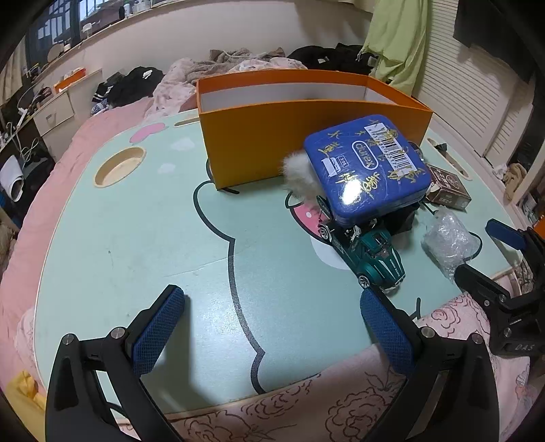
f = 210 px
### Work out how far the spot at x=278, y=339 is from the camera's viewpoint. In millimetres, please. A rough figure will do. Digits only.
114

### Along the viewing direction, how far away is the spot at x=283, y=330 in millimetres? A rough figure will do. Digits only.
117

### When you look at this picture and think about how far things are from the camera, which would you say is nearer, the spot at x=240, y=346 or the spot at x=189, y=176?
spot at x=240, y=346

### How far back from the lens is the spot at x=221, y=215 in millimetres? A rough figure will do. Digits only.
168

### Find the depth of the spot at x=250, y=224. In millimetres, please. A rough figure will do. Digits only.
164

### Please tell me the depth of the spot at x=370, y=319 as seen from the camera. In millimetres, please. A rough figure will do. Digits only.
106

